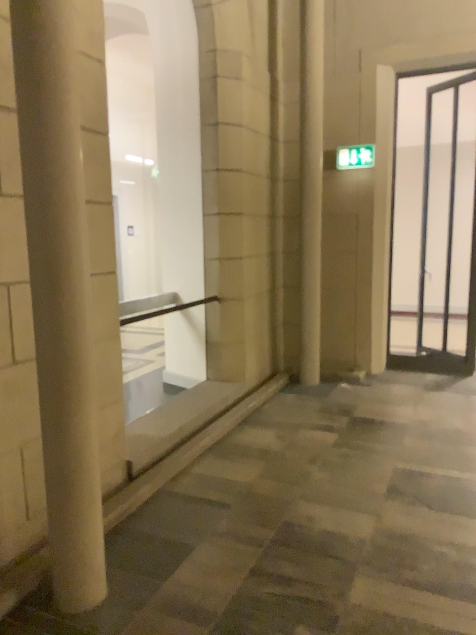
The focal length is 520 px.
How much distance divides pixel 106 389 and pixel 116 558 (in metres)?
0.99

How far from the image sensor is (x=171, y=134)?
194 inches

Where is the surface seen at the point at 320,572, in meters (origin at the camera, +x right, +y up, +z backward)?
(0.37, -1.17, -2.32)

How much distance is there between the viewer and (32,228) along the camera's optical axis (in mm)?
1968

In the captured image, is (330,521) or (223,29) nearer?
(330,521)

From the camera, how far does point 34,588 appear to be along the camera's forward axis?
2.23 meters

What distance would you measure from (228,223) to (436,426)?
248cm

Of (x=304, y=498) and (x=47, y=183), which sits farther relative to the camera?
(x=304, y=498)

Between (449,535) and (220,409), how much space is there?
2.15 metres

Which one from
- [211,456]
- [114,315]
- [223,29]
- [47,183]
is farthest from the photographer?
[223,29]

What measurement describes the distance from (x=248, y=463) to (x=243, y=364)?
1615 mm

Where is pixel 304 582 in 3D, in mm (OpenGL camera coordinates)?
(295, -1182, -2252)

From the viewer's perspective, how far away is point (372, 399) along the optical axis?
466 cm

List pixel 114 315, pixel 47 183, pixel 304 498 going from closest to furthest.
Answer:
pixel 47 183, pixel 304 498, pixel 114 315

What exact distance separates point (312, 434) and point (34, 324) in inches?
97.2

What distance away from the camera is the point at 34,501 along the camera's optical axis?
2570mm

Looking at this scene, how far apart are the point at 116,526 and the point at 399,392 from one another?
305 centimetres

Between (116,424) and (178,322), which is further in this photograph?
(178,322)

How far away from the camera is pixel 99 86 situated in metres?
2.91

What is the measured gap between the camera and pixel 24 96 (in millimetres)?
1874

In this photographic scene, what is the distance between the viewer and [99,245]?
300 cm

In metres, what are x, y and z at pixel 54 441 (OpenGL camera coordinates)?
(-0.72, -0.52, -2.06)

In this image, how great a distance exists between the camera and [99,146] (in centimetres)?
291
